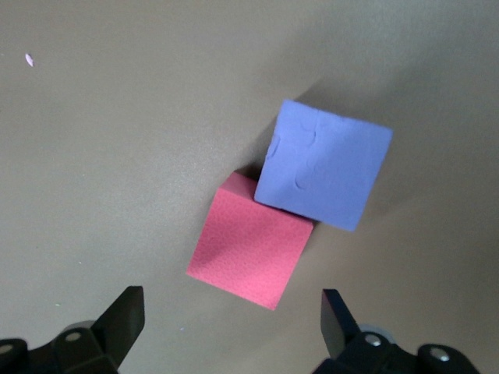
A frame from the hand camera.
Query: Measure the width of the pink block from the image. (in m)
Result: 0.059
